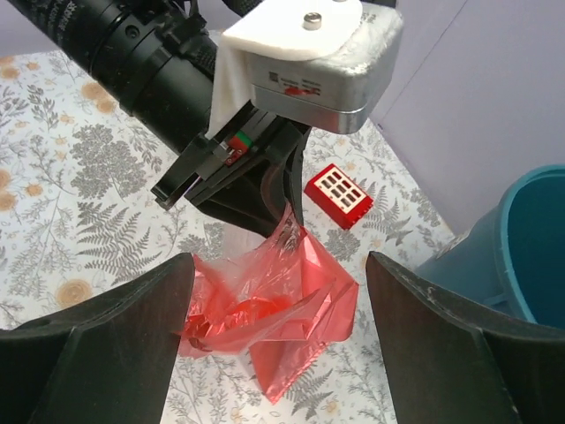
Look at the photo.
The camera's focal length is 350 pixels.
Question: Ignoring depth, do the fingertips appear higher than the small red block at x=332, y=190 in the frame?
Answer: no

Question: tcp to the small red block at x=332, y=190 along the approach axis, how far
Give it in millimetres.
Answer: about 314 millimetres

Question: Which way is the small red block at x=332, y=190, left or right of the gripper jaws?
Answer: right

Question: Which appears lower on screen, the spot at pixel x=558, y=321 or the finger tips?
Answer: the spot at pixel x=558, y=321

